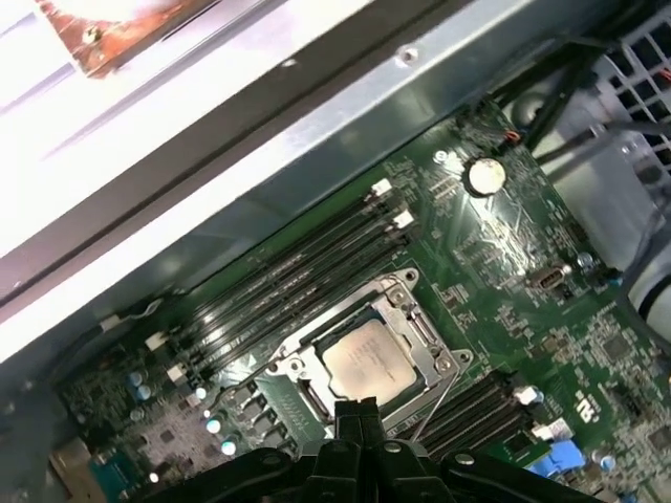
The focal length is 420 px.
(1) Is it more than 32 cm from the camera to the surface at (237, 433)?
Solution: No
(2) I want to know how far the surface at (330, 111) is from the camera.
Solution: Approximately 8.7 cm
(3) How far is the surface at (650, 446) from me, looking through this camera?
Solution: Approximately 23.5 cm
(4) does the surface at (258, 390) exceed 40 cm in distance from the camera
Solution: No
